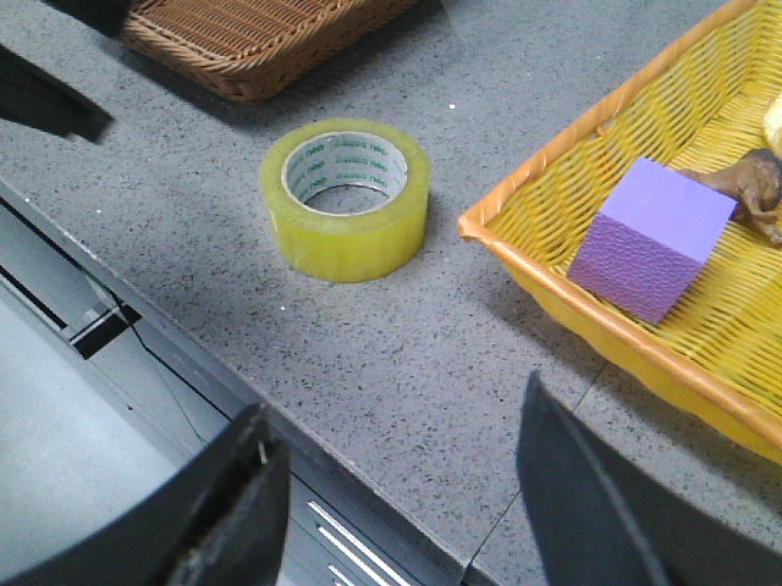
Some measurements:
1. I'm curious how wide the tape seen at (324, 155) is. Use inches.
4.0 inches
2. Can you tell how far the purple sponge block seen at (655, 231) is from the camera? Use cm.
32.0 centimeters
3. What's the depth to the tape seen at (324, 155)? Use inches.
16.7 inches
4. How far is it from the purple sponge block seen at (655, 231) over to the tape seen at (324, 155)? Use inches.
8.7 inches
